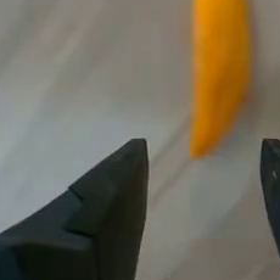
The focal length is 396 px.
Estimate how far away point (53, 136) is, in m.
0.130
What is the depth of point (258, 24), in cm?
11.6
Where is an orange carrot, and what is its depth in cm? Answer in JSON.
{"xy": [221, 51], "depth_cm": 10.8}
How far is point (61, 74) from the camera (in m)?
0.124
